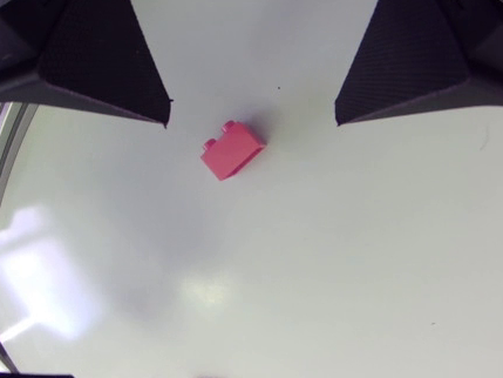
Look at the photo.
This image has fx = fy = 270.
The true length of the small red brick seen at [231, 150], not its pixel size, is 3.4 centimetres.
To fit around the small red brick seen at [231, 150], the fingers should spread 2.2 centimetres.
